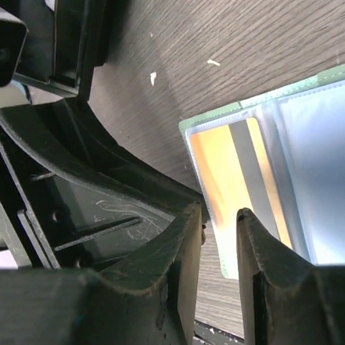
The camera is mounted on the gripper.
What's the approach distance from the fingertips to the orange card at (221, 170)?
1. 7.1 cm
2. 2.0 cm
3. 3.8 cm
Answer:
3
